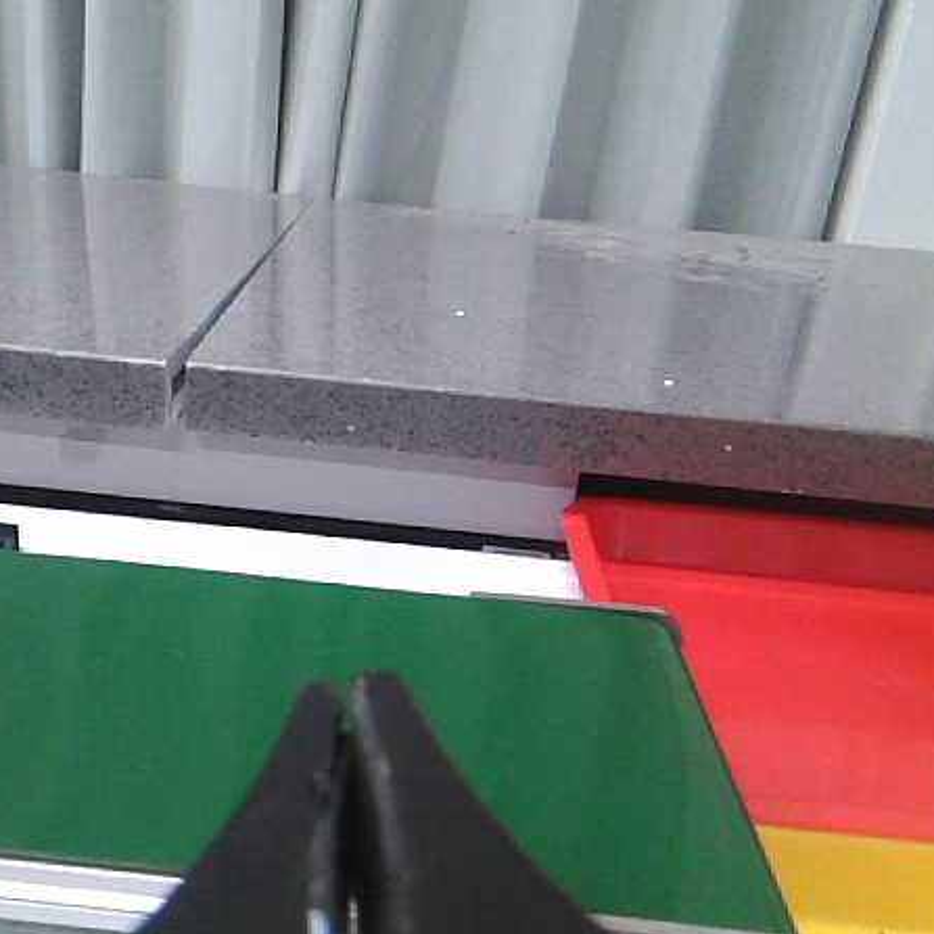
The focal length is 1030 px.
How far from the tips of my gripper is the green conveyor belt?
22.5 cm from the fingertips.

